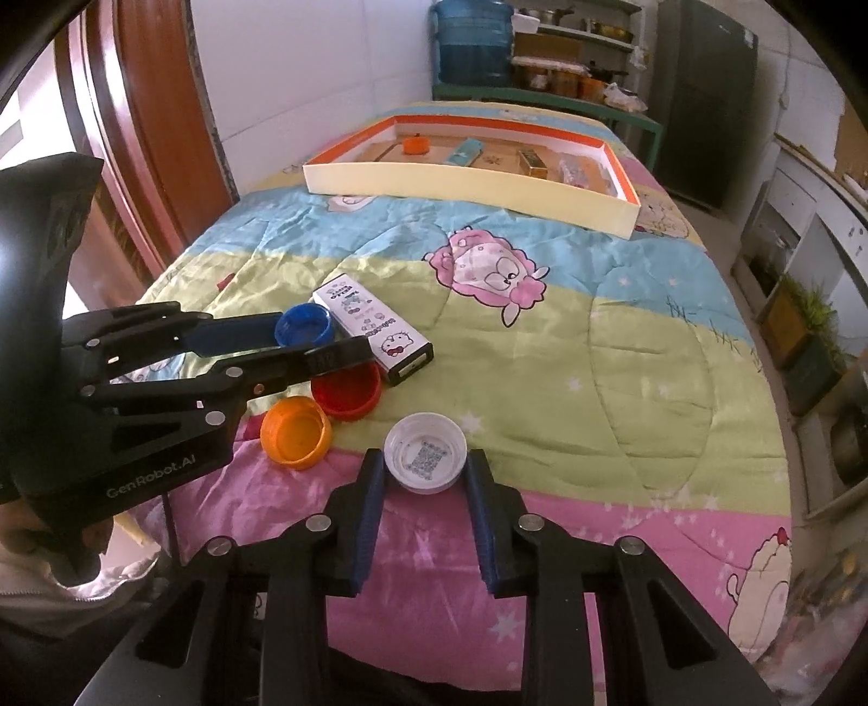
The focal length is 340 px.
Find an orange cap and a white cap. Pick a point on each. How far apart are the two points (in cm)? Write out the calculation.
Orange cap: pixel (296, 432), depth ≈ 13.6 cm
White cap: pixel (426, 454), depth ≈ 12.1 cm
Offset in the image plane ≈ 5.7 cm
Depth offset = 13.6 − 12.1 = 1.5 cm
Straight-line distance = √(offset in the image plane² + depth offset²) = √(5.7² + 1.5²) = 5.9 cm
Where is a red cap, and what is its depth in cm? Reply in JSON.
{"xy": [348, 391], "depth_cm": 14.3}
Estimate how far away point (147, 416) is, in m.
0.077
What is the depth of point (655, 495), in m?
0.113
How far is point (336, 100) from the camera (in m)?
0.421
